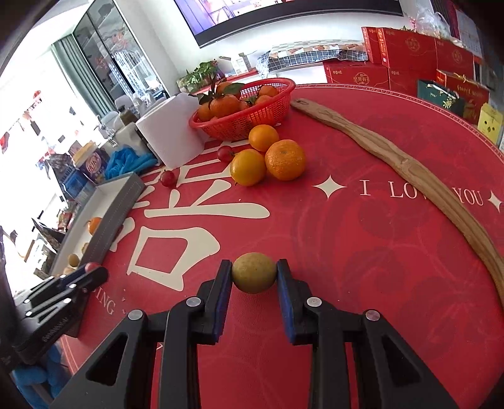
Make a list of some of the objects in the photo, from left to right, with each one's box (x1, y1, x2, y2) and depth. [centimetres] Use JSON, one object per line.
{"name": "gray tray", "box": [50, 173, 145, 276], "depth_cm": 21.7}
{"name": "white paper roll", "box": [136, 93, 205, 169], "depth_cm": 23.8}
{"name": "green potted plant", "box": [177, 60, 218, 93], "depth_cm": 148.1}
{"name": "red plastic basket", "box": [189, 78, 295, 141], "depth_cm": 23.0}
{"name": "red gift box", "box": [324, 60, 389, 90], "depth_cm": 83.0}

